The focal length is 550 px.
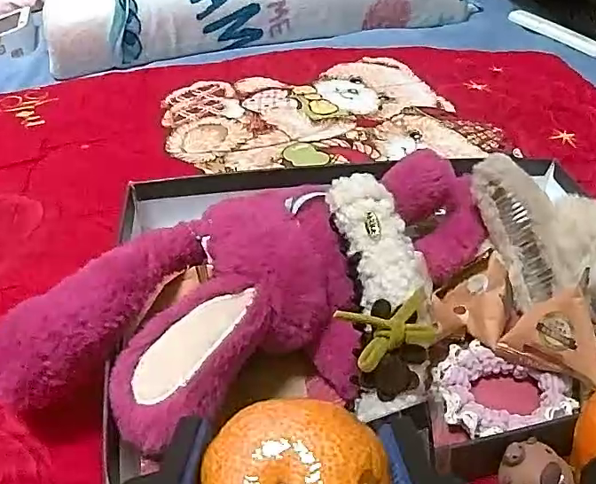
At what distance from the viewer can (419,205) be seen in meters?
0.315

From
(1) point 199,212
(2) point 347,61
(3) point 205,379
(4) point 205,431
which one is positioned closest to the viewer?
(4) point 205,431

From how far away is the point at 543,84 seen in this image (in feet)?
1.851

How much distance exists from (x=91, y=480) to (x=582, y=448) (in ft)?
0.667

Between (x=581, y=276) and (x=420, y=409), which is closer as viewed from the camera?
(x=420, y=409)

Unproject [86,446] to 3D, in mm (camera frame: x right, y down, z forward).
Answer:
(-101, 96, 232)

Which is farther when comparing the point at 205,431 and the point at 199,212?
the point at 199,212

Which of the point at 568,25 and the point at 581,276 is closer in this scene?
the point at 581,276

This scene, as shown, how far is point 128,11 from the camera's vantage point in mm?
587

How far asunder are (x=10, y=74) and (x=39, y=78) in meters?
0.063

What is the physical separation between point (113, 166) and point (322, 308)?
0.261 meters

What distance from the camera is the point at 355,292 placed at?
0.830ft

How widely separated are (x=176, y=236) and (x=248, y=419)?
0.166 meters

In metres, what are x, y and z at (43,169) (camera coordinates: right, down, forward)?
(-0.216, -0.065, 0.427)

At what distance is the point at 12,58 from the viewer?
2.149 ft

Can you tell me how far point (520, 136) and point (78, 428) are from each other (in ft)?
1.426

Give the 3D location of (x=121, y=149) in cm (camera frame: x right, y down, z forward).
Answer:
(-15.0, -8.1, 44.6)

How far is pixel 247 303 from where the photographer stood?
23.4 cm

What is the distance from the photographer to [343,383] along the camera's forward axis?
0.808 feet

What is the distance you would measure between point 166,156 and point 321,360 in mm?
254

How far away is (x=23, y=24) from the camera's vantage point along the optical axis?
2.180ft

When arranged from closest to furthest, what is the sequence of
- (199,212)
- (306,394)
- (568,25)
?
1. (306,394)
2. (199,212)
3. (568,25)

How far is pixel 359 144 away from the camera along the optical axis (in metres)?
0.453
